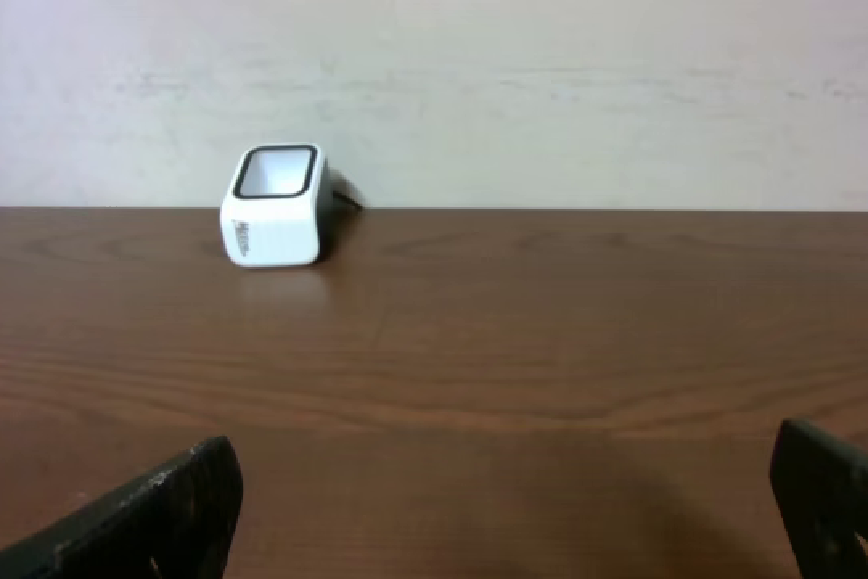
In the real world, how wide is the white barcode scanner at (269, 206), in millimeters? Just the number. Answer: 86
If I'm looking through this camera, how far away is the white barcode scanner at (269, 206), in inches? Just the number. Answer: 18.3
